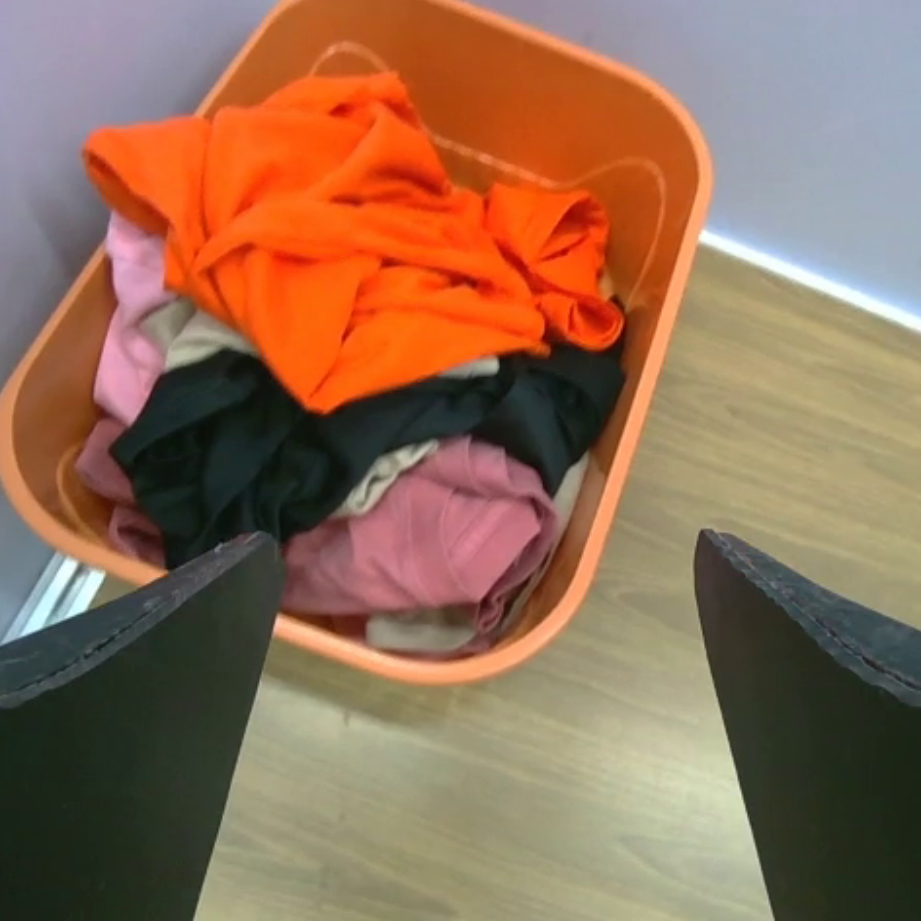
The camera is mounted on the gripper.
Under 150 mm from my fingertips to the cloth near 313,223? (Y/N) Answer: N
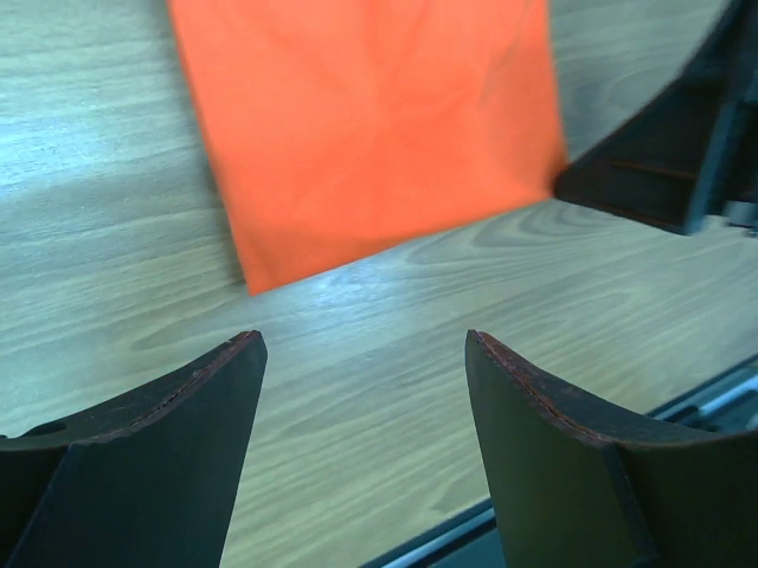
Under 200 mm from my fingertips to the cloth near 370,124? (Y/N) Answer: Y
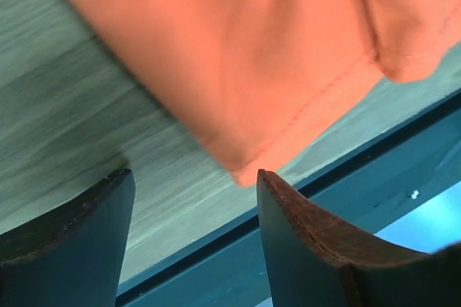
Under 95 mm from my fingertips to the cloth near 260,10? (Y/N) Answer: Y
